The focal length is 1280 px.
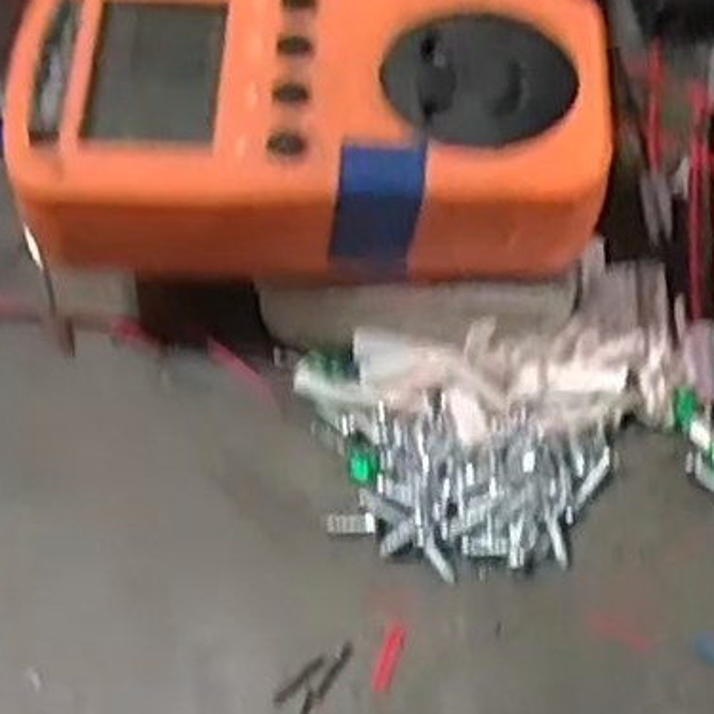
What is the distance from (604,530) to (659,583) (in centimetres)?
1.8

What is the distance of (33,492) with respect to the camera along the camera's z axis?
0.302 meters

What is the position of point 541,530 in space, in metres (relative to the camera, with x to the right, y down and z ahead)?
(0.042, 0.040, 0.293)

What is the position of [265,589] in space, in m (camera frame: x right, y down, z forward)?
(-0.021, 0.053, 0.288)

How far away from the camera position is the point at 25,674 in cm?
28.0

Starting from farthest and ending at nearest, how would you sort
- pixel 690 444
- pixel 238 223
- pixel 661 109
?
pixel 661 109, pixel 690 444, pixel 238 223

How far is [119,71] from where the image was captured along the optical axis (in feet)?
0.928

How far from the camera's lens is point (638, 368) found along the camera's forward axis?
307mm

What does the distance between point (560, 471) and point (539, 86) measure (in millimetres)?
88

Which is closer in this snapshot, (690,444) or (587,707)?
(587,707)

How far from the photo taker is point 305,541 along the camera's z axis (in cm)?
29.4

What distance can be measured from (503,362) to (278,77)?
0.084 m

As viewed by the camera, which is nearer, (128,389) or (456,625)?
(456,625)

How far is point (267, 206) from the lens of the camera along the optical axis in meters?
0.272

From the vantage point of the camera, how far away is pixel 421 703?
27.5cm

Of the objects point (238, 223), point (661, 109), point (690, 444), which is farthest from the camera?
point (661, 109)

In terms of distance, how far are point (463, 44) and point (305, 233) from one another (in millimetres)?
55

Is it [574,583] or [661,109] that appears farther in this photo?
[661,109]

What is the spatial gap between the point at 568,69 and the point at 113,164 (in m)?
0.099

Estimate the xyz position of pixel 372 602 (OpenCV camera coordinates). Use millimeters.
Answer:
(3, 55, 286)

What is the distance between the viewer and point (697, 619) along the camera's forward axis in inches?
11.24

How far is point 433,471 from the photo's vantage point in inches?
11.75

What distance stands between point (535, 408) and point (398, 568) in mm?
50
